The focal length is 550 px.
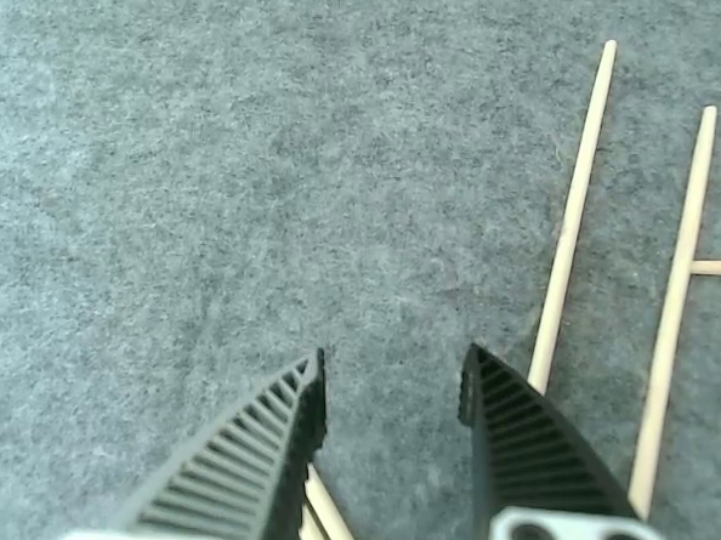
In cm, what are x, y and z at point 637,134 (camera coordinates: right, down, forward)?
(10.9, -5.3, 21.4)

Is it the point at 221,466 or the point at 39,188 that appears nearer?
the point at 221,466

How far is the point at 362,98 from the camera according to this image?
0.729 feet

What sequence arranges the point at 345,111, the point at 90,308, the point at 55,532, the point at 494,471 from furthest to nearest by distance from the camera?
1. the point at 345,111
2. the point at 90,308
3. the point at 55,532
4. the point at 494,471

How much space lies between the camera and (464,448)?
0.169 metres

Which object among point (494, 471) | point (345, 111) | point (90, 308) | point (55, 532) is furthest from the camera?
point (345, 111)

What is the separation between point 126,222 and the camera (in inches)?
7.90

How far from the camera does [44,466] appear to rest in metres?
0.169

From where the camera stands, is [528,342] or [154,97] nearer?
[528,342]

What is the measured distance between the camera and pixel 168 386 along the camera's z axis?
7.01 inches

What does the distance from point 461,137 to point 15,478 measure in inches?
7.53

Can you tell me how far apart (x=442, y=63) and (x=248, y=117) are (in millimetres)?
83

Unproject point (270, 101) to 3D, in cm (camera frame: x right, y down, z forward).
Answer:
(-3.6, -6.8, 22.1)

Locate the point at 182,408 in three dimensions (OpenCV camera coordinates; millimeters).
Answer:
(-57, 44, 175)

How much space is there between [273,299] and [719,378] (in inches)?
5.88

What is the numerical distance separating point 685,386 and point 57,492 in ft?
0.651

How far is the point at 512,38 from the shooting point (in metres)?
0.234

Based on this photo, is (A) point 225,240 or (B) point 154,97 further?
(B) point 154,97

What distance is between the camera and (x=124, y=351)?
183 mm

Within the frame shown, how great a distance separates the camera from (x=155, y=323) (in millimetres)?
186

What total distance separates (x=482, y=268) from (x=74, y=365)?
0.461 feet

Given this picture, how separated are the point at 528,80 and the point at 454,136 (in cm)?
4.2

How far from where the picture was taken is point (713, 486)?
16.4 cm
